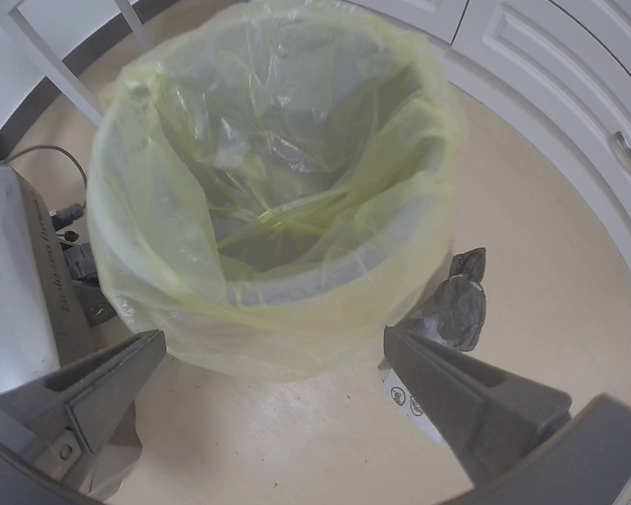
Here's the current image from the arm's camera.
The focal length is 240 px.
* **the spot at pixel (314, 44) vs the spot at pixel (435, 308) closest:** the spot at pixel (314, 44)
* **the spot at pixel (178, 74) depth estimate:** 13.0cm
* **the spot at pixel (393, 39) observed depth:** 11.6cm
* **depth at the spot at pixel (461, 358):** 6.8cm
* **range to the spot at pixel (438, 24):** 31.3cm
